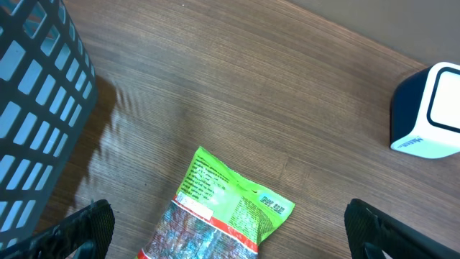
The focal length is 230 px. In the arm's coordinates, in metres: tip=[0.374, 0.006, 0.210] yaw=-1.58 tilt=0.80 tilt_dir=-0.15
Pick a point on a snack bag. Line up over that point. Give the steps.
Snack bag: at (226, 212)
Going straight down, the gripper lands at: (205, 211)
Offset right in the image ≈ 0.024 m
Offset up in the image ≈ -0.002 m
Image right, in the arm's axes = (cos(yaw), sin(yaw)) = (cos(-1.58), sin(-1.58)) = (-0.009, -1.000)
Image up, in the arm's axes = (-sin(yaw), cos(yaw)) = (1.000, -0.009)
Move = offset right · image right + offset up · image up = 0.024 · (-0.009, -1.000) + (-0.002) · (1.000, -0.009) = (-0.002, -0.024) m
Goal = tip + move = (0.374, 0.006) + (-0.002, -0.024) = (0.372, -0.018) m
Distance to move = √((-0.002)² + (-0.024)²) = 0.024 m
Lined up to begin with (within 0.02 m)? 0.024 ≥ 0.02, so no
